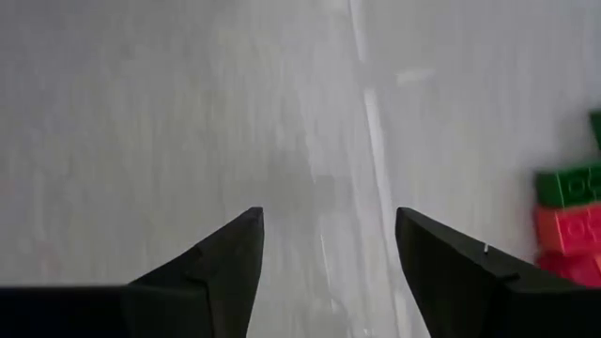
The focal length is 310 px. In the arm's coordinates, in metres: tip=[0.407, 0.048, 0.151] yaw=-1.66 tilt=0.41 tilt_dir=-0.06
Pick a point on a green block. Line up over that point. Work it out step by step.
Green block: at (568, 187)
Spot straight below the gripper: (316, 200)
Offset right in the image ≈ 0.203 m
Offset up in the image ≈ 0.011 m
Image right, in the arm's axes = (cos(yaw), sin(yaw)) = (cos(-1.66), sin(-1.66)) = (-0.089, -0.996)
Image up, in the arm's axes = (-sin(yaw), cos(yaw)) = (0.996, -0.089)
Move = offset right * image right + offset up * image up = 0.203 * (-0.089, -0.996) + 0.011 * (0.996, -0.089) = (-0.007, -0.203) m
New position = tip + move = (0.407, 0.048) + (-0.007, -0.203) = (0.400, -0.155) m
Length of the move = sqrt((-0.007)^2 + (-0.203)^2) = 0.203 m
Lined up to begin with (within 0.02 m)? 0.203 >= 0.02, so no
